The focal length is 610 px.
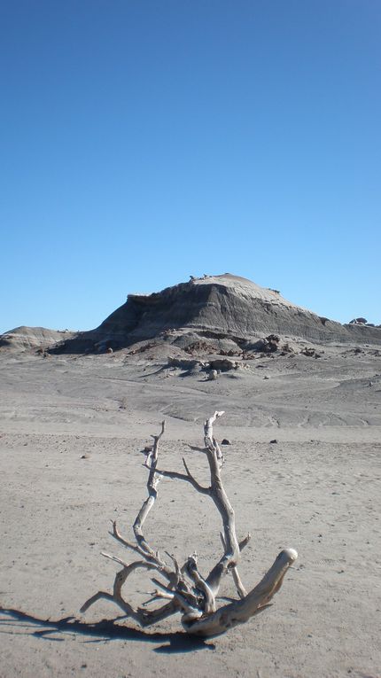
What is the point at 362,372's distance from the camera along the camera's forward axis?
2789cm

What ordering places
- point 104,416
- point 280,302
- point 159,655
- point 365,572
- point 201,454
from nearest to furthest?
point 159,655 → point 365,572 → point 201,454 → point 104,416 → point 280,302

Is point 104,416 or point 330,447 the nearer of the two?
point 330,447

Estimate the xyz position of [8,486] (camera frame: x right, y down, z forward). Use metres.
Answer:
(-2.56, 2.07, 8.53)

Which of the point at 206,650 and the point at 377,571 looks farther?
the point at 377,571

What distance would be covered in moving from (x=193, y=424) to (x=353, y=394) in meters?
7.47

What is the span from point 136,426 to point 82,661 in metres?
12.5

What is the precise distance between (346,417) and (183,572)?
1439cm

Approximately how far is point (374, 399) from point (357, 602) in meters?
16.8

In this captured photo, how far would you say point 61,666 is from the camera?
3891 mm

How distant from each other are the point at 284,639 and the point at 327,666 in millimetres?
389

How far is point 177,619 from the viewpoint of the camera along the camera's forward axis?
180 inches

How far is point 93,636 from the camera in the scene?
4277 mm

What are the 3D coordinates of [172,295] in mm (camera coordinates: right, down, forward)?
(-1562, -3733, 52094)

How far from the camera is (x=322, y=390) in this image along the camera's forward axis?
2342 centimetres

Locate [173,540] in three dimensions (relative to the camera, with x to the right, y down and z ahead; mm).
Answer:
(-181, 2105, 6340)

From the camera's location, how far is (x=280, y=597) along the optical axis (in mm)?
4914

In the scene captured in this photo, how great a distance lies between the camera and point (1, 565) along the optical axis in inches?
219

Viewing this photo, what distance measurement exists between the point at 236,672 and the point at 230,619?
31 cm

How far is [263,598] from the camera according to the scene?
3.94 meters

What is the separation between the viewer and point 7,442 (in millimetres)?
12477

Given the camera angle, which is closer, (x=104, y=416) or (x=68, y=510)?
(x=68, y=510)

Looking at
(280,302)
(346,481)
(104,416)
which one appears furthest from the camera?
(280,302)
